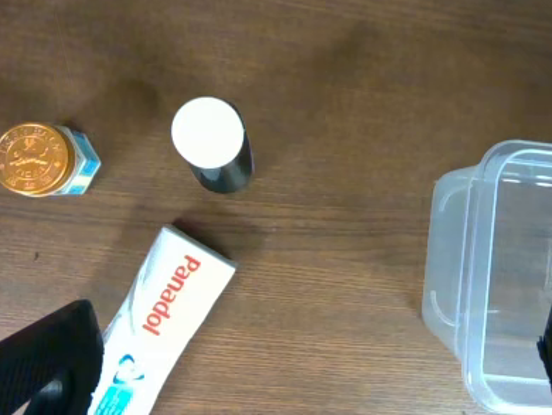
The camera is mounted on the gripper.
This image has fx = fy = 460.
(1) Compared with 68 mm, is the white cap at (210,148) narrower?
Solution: yes
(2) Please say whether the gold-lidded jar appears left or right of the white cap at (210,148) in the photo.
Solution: left
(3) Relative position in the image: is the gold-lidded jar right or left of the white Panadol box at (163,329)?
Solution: left
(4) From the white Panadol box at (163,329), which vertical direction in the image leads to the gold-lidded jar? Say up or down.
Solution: up
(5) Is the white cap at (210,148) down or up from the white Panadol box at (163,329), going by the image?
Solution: up
